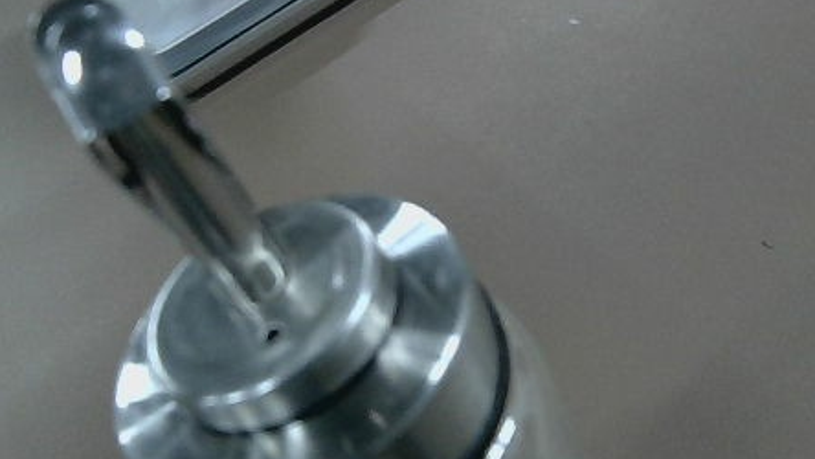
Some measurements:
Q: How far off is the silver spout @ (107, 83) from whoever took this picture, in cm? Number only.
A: 8.4
